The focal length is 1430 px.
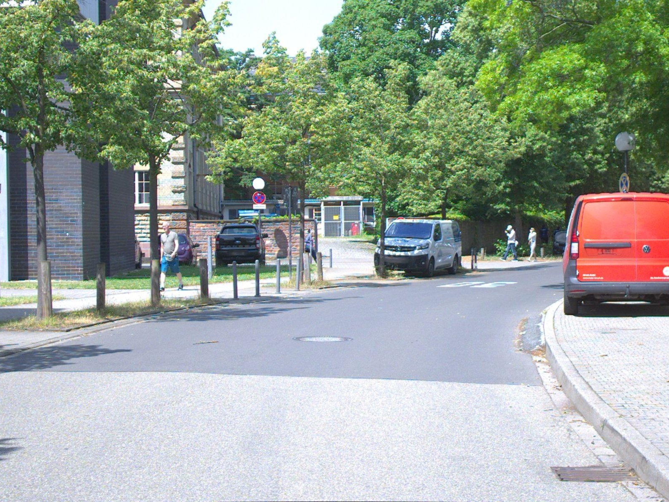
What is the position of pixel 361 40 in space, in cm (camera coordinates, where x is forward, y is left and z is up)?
(7996, -153, 1168)

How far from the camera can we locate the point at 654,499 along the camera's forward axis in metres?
8.09

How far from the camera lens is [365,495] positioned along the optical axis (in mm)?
8070

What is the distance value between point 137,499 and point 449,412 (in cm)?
410

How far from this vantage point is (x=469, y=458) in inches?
373

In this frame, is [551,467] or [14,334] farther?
[14,334]

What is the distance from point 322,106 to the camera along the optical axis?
36313mm

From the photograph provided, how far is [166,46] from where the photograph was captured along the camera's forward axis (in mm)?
22037

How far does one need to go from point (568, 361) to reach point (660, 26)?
17.9 meters

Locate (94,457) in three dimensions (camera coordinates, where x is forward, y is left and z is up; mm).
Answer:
(9346, 1566, -1339)

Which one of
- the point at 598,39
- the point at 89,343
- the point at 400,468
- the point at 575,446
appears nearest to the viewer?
the point at 400,468

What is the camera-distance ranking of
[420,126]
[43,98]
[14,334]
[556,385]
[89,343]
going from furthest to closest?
[420,126], [43,98], [14,334], [89,343], [556,385]

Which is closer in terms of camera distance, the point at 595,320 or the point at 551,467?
the point at 551,467

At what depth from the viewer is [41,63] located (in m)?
21.2

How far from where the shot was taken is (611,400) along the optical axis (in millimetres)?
11315

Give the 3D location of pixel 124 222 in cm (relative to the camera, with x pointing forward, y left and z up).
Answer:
(4734, 694, 92)

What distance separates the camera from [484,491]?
8225 mm

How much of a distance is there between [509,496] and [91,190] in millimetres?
33634

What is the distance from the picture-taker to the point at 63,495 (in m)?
8.10

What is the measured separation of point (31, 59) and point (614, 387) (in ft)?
40.1

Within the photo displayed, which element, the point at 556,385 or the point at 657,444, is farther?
the point at 556,385

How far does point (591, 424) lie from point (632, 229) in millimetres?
9889

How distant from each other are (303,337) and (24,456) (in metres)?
9.23
